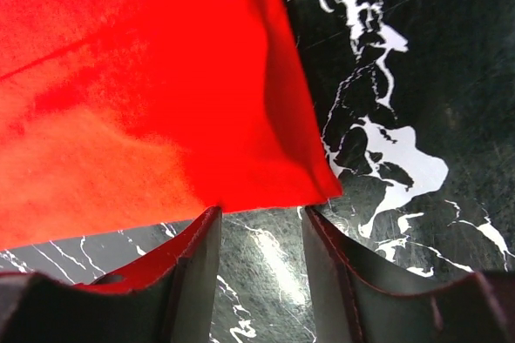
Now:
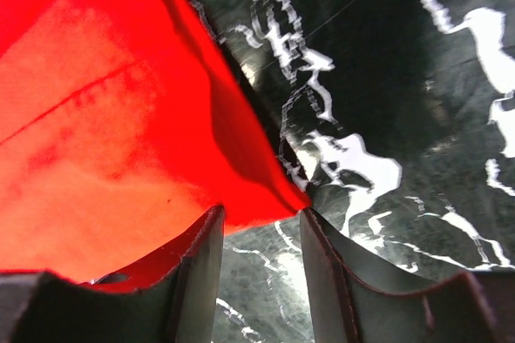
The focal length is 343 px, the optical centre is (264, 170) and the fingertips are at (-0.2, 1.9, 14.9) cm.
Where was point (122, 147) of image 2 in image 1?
[150, 101]
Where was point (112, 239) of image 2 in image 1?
[117, 198]
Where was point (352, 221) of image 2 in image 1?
[380, 217]
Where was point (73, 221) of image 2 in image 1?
[76, 172]
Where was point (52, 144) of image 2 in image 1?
[69, 85]
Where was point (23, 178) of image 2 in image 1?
[28, 116]
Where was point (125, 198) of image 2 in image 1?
[139, 156]
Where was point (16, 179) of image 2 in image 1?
[19, 117]
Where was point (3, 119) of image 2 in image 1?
[13, 48]
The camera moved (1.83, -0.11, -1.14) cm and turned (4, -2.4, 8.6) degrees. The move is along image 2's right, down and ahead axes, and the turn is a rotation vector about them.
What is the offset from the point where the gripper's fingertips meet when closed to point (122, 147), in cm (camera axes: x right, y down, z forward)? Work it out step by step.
Same point in image 1: (150, 101)
Lens distortion: small
Without the rotation = (150, 101) rotated by (-4, 2.4, -8.6) degrees = (160, 143)
Parallax in x = 160 − 122 = 38 px
Pixels from centre = 160 − 264 = -104 px
Depth = (focal length × move right − pixels from centre × move ahead) / parallax = (343 × 1.83 − (-104) × (-1.14)) / 38 = (627.69 − 118.56) / 38 = 509.13 / 38 = 13.4 cm
Right of the camera = (x − centre x) × depth / focal length = (122 − 264) × 13.4 / 343 = -5.5 cm
Down from the camera = (y − centre y) × depth / focal length = (147 − 170) × 13.4 / 343 = -0.9 cm
Offset = (right, down, depth) − fingertips = (-5.5, -0.9, 13.4) − (-0.2, 1.9, 14.9) = (-5.3, -2.8, -1.5) cm
If I closed now, would that point be between the fingertips? no
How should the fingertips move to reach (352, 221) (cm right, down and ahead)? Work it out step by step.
Same point in image 1: (380, 217)
Lens distortion: small
Without the rotation = (380, 217) rotated by (-4, 2.4, -8.6) degrees = (405, 223)
Parallax in x = 405 − 352 = 53 px
Pixels from centre = 405 − 264 = 141 px
Depth = (focal length × move right − pixels from centre × move ahead) / parallax = (343 × 1.83 − 141 × (-1.14)) / 53 = (627.69 − (-160.74)) / 53 = 788.43 / 53 = 14.9 cm
Right of the camera = (x − centre x) × depth / focal length = (352 − 264) × 14.9 / 343 = 3.8 cm
Down from the camera = (y − centre y) × depth / focal length = (221 − 170) × 14.9 / 343 = 2.2 cm
Offset = (right, down, depth) − fingertips = (3.8, 2.2, 14.9) − (-0.2, 1.9, 14.9) = (4.0, 0.3, 0.0) cm
If I closed now, would that point be between the fingertips? maybe
